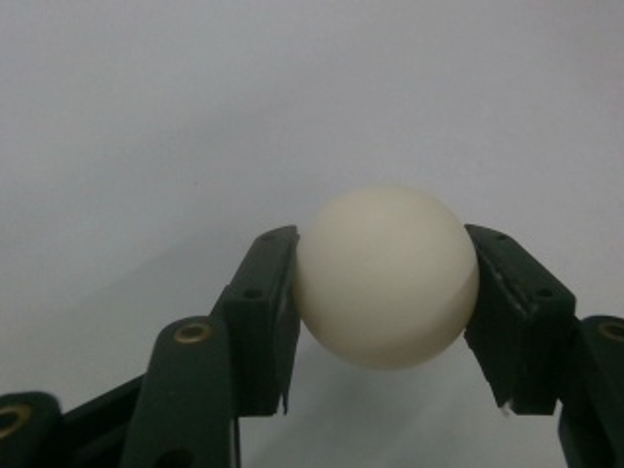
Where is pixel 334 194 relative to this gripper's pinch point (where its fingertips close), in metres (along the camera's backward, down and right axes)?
(-0.059, -0.024, -0.008)

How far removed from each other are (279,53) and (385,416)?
0.547ft

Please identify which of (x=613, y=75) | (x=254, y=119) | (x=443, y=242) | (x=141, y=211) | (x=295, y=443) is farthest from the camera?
(x=613, y=75)

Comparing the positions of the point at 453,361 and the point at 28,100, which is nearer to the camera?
the point at 453,361

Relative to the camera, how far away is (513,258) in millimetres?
71

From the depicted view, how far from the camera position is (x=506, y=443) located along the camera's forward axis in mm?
133

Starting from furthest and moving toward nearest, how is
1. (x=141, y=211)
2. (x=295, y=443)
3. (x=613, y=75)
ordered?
(x=613, y=75), (x=141, y=211), (x=295, y=443)

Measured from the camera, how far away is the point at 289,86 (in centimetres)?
19.6

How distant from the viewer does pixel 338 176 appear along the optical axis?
17.5cm

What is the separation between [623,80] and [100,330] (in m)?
0.28

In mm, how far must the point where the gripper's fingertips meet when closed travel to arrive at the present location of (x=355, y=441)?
59

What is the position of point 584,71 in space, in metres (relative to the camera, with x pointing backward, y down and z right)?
(-0.222, -0.090, 0.150)

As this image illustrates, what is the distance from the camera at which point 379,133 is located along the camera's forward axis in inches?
7.40

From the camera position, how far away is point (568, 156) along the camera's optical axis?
19.3 cm

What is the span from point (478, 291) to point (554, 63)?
0.684ft

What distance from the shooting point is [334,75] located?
202 mm

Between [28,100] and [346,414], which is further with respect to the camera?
[28,100]

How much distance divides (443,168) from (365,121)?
0.134 ft

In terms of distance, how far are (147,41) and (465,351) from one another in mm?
192

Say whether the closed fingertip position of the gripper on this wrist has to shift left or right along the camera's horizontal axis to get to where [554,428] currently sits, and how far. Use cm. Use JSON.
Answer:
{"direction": "right", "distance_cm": 6.5}

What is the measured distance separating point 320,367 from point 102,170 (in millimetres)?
111

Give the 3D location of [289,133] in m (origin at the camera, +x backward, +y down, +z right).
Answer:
(-0.183, -0.043, -0.009)

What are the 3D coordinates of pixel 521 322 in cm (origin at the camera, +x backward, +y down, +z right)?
(-6.0, 1.3, 3.1)

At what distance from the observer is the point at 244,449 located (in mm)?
127

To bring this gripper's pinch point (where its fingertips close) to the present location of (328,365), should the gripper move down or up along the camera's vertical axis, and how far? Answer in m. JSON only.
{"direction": "down", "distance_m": 0.036}

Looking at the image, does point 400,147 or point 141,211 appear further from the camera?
point 400,147

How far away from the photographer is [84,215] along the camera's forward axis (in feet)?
0.52
